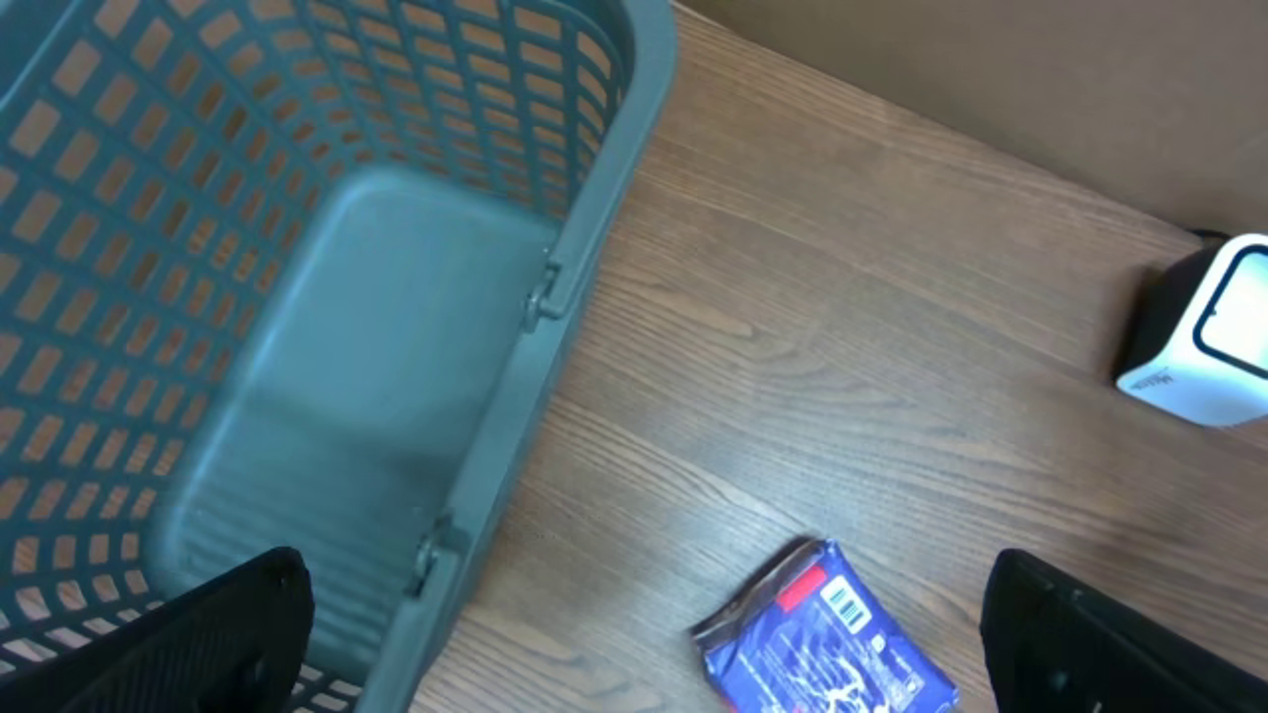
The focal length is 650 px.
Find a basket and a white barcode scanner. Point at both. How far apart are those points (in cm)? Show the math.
Basket: pixel (314, 179), depth ≈ 50.0 cm
White barcode scanner: pixel (1195, 353), depth ≈ 46.4 cm
Offset across the image ≈ 67.4 cm
Depth offset = 50.0 - 46.4 = 3.6 cm
Straight-line distance = √(offset across the image² + depth offset²) = √(67.4² + 3.6²) = 67.5 cm
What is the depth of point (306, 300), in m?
0.514
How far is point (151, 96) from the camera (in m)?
0.326
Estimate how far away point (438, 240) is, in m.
0.527
